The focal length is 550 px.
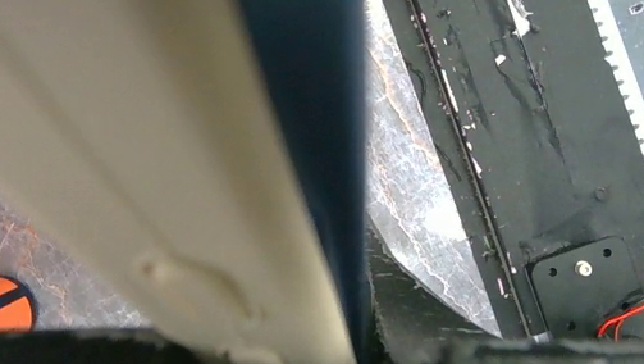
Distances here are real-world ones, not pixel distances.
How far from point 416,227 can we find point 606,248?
13.1cm

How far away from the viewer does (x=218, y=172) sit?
4.6 cm

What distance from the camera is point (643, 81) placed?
379 mm

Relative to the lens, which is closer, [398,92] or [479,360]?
[479,360]

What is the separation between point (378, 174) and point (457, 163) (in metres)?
0.057

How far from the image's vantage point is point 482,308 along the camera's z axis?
15.82 inches

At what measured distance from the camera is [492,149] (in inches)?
15.33

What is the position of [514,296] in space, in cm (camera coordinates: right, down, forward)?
(13.8, 8.2, 40.0)

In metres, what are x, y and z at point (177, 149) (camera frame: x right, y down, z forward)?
(-0.011, -0.003, 0.044)

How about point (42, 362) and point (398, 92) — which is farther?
point (398, 92)

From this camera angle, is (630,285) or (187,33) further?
(630,285)

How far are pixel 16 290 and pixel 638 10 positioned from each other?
0.481 meters

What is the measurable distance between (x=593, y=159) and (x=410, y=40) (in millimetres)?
155

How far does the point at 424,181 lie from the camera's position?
39.6 centimetres

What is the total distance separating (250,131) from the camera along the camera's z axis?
1.78 inches

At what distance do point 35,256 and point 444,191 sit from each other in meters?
0.302

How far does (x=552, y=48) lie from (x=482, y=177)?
0.342 ft

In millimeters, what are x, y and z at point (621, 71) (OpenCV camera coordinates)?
(212, -78, 379)

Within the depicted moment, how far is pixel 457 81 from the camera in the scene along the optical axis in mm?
387

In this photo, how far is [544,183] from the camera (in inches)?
15.31

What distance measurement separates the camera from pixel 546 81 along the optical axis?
1.252 feet
